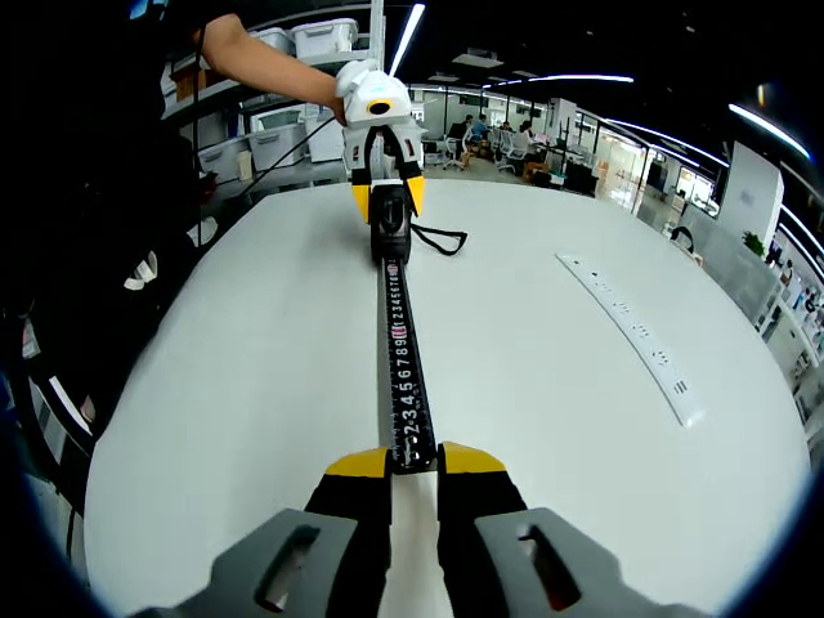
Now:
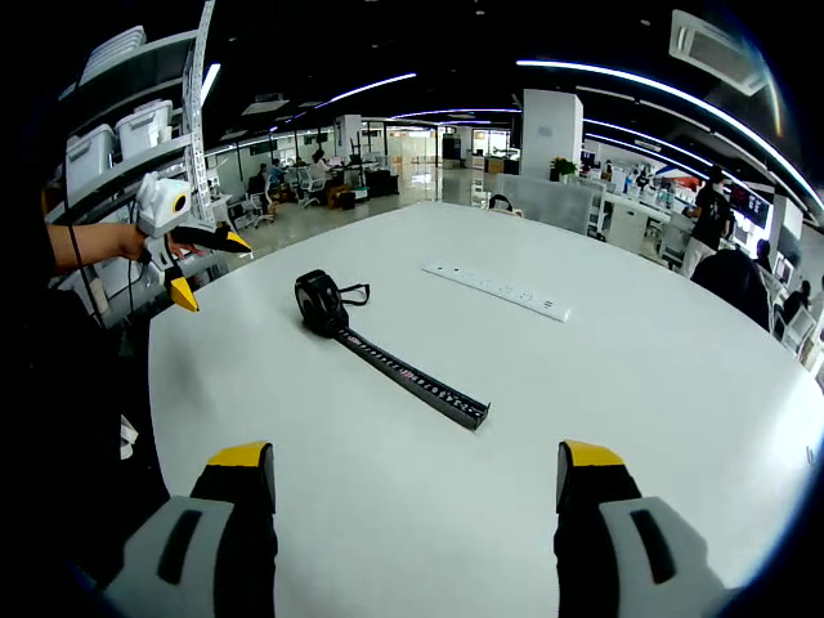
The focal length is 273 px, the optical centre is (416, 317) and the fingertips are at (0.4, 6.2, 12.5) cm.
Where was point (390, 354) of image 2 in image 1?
[409, 304]
